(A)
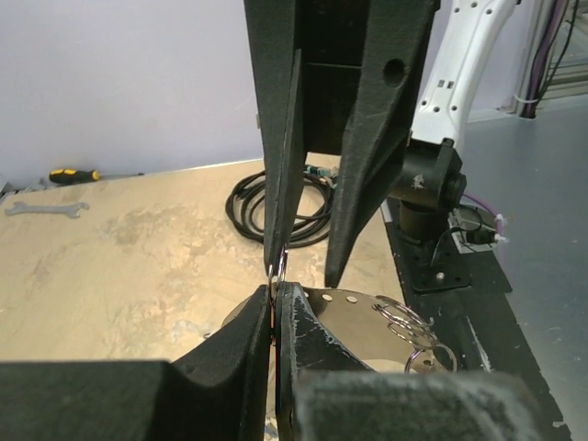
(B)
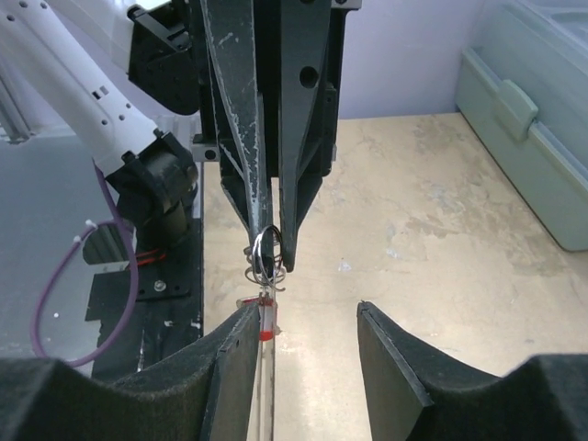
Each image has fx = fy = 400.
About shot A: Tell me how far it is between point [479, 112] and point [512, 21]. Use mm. 157
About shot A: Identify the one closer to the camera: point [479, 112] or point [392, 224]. point [392, 224]
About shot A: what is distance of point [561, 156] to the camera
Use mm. 610
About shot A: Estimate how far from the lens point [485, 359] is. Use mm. 403
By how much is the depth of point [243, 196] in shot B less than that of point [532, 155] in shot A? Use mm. 424
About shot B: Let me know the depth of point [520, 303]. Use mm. 478
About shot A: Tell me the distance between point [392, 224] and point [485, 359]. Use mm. 217
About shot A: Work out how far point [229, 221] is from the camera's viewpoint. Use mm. 628
